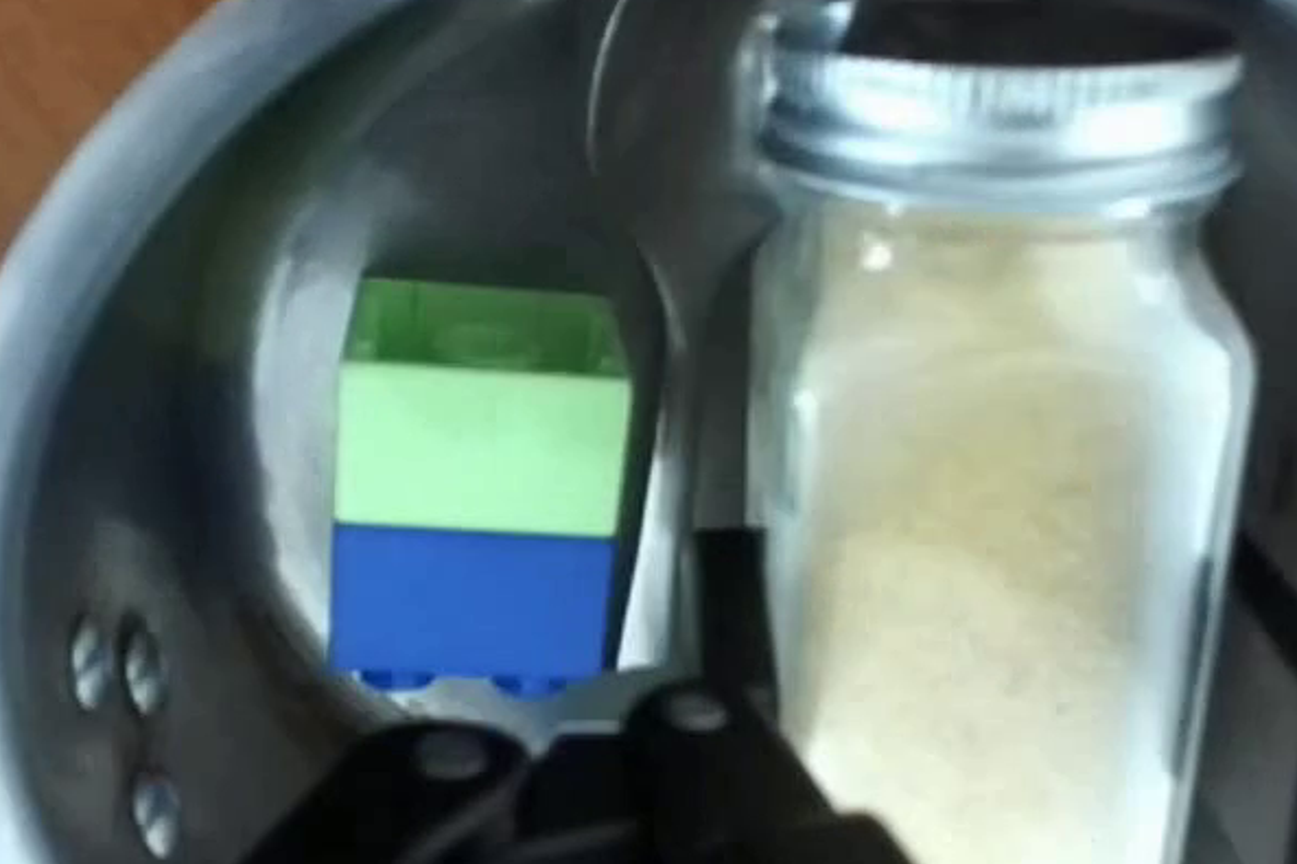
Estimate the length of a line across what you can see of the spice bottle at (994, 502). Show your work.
Actual span ≈ 4.5 cm
Endpoints: (749, 496), (1234, 508)
Span in the image = √((1234 - 749)² + (508 - 496)²) = 485 px
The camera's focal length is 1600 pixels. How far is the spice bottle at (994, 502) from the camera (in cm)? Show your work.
Depth = focal length · actual span / span in the image = 1600 · 4.5 / 485 = 14.8 cm
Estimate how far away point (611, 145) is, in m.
0.191
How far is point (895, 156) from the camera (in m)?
0.139
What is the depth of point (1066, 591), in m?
0.146
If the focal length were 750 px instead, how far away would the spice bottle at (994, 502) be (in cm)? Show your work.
Depth = focal length · actual span / span in the image = 750 · 4.5 / 485 = 7.0 cm
